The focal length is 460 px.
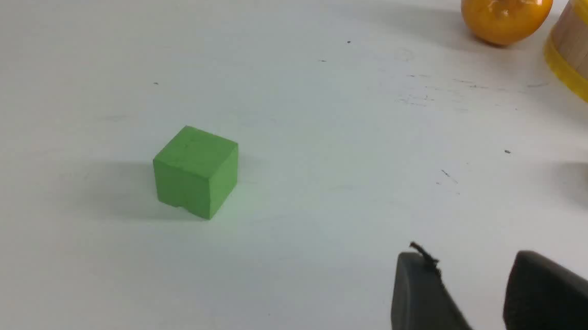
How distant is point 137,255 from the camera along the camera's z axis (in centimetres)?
24.3

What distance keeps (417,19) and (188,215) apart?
1.157ft

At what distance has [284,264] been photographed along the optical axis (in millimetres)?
250

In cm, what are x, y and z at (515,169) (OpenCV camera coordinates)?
(15.7, 0.4, 33.4)

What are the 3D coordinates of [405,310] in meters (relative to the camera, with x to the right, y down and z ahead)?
(0.023, 0.030, 0.097)

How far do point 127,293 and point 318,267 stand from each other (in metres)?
0.098

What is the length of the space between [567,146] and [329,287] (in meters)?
0.240

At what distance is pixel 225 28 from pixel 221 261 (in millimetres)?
261

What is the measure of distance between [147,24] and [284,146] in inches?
7.77

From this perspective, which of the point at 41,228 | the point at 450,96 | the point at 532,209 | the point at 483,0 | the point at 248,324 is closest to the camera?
the point at 248,324

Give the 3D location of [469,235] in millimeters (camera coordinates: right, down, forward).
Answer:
(106, 43, 282)

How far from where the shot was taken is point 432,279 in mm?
100

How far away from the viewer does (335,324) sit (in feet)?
0.748

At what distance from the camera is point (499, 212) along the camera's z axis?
300 millimetres

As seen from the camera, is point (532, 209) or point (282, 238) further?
point (532, 209)

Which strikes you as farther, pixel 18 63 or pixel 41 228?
pixel 18 63

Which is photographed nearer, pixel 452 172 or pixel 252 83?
pixel 452 172

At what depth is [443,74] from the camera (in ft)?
1.375

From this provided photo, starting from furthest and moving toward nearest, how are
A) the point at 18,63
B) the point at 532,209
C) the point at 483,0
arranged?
1. the point at 483,0
2. the point at 18,63
3. the point at 532,209

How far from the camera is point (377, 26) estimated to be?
1.555 feet

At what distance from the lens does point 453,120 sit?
370 millimetres

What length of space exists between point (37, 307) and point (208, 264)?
81mm

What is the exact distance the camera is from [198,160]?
10.03 inches
